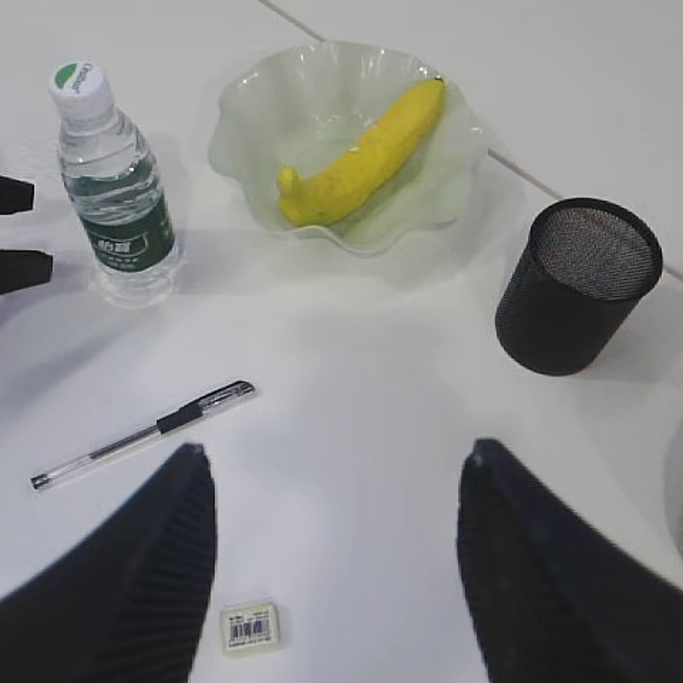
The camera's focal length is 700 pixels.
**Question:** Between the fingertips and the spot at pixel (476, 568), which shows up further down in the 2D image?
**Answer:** The spot at pixel (476, 568)

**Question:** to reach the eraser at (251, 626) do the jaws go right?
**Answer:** No

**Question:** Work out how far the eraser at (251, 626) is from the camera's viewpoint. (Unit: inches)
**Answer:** ~15.9 in

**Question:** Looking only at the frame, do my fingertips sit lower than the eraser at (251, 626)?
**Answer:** No

